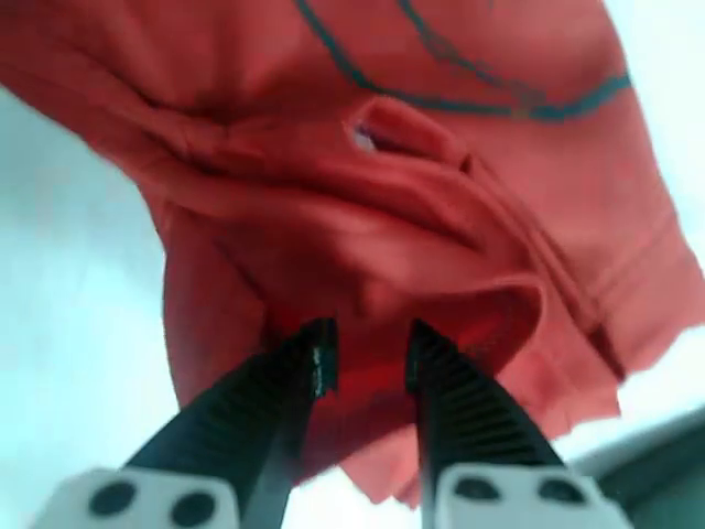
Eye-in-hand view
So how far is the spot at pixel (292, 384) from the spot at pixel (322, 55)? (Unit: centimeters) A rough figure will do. 8 cm
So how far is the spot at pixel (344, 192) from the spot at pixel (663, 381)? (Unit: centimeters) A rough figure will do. 13 cm
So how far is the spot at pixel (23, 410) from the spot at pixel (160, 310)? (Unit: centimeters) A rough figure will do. 8 cm
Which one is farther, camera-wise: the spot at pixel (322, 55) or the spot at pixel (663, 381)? the spot at pixel (663, 381)
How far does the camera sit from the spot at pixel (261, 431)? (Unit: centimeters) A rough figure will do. 9 cm
